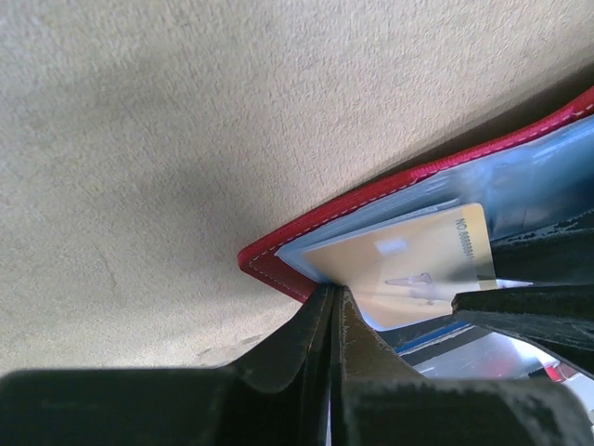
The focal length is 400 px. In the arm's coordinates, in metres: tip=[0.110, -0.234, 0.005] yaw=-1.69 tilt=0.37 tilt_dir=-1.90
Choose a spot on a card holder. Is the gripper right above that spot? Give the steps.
Card holder: at (558, 167)
Spot straight below the gripper: (328, 278)
Offset right in the picture ≈ 0.073 m
Offset up in the picture ≈ 0.046 m
Picture right, in the arm's axes = (cos(yaw), sin(yaw)) = (cos(-1.69), sin(-1.69)) = (-0.119, -0.993)
Picture up, in the arm's axes = (-sin(yaw), cos(yaw)) = (0.993, -0.119)
Move = offset right × picture right + offset up × picture up = 0.073 × (-0.119, -0.993) + 0.046 × (0.993, -0.119) = (0.037, -0.078) m
New position = tip + move = (0.110, -0.234) + (0.037, -0.078) = (0.147, -0.312) m
Length of the move = √(0.037² + (-0.078)²) = 0.086 m
Lined up (within 0.02 m)? 0.086 ≥ 0.02, so no
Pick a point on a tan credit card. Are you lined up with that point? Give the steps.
Tan credit card: at (419, 260)
Spot straight below the gripper: (328, 278)
Offset right in the picture ≈ 0.028 m
Offset up in the picture ≈ 0.017 m
Picture right, in the arm's axes = (cos(yaw), sin(yaw)) = (cos(-1.69), sin(-1.69)) = (-0.119, -0.993)
Picture up, in the arm's axes = (-sin(yaw), cos(yaw)) = (0.993, -0.119)
Move = offset right × picture right + offset up × picture up = 0.028 × (-0.119, -0.993) + 0.017 × (0.993, -0.119) = (0.014, -0.030) m
New position = tip + move = (0.110, -0.234) + (0.014, -0.030) = (0.124, -0.264) m
Length of the move = √(0.014² + (-0.030)²) = 0.033 m
Lined up (within 0.02 m)? 0.033 ≥ 0.02, so no
